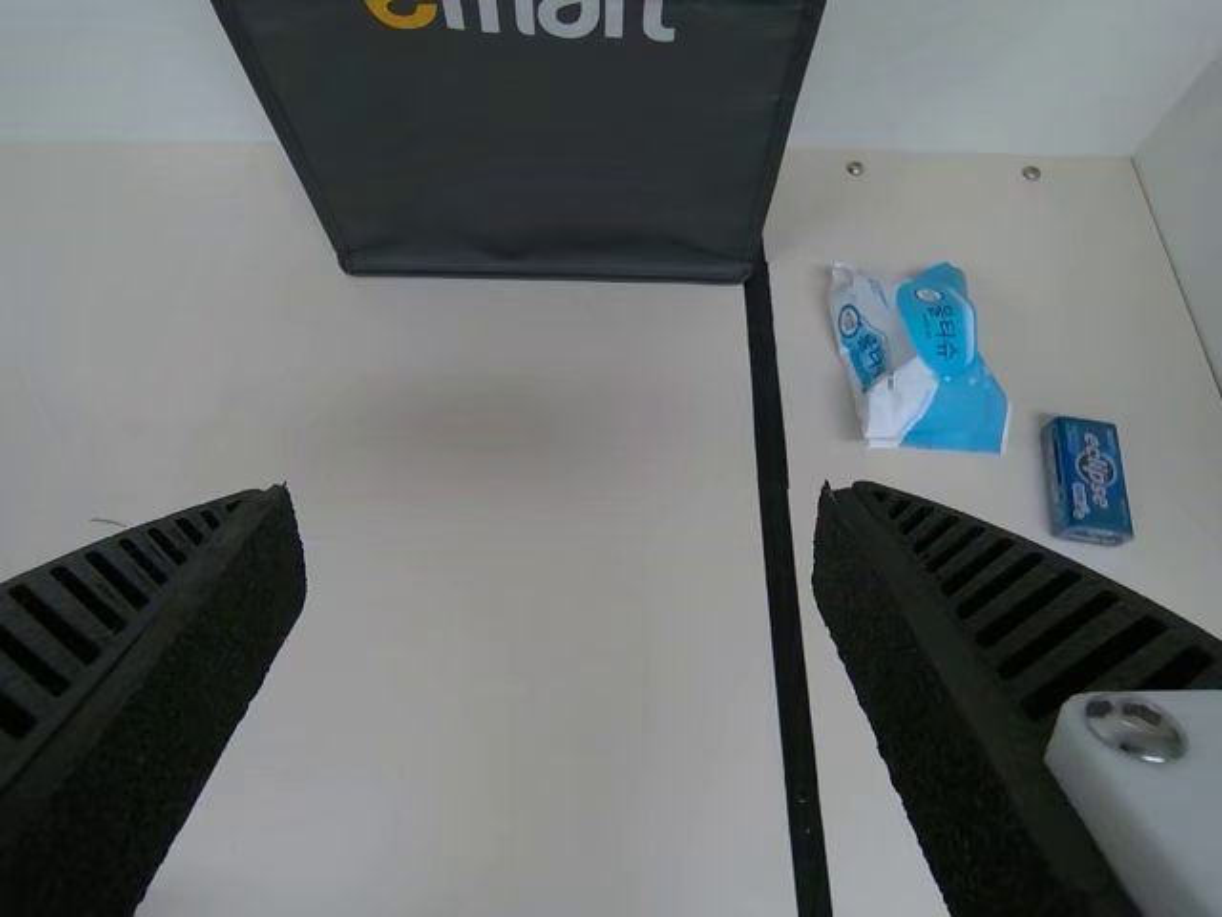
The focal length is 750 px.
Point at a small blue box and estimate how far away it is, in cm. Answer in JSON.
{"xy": [1089, 478], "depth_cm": 45.6}
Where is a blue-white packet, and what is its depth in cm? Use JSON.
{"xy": [923, 363], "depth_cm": 44.0}
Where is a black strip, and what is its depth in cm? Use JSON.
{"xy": [776, 533], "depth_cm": 45.7}
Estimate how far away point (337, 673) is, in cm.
41.5
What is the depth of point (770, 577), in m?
0.45
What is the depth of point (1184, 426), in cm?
49.6
